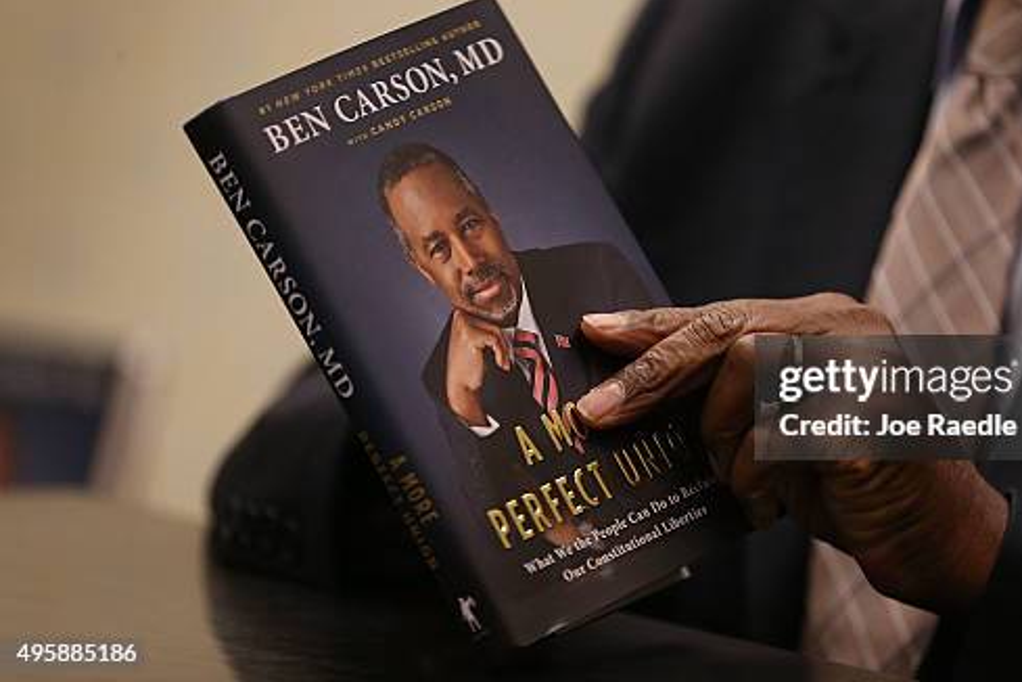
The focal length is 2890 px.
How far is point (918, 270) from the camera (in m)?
1.402
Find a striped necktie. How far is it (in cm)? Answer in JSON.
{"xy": [947, 268], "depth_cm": 139.2}
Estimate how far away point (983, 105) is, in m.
1.434
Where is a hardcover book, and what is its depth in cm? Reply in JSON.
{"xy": [469, 316], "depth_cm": 101.2}
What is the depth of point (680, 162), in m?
1.605
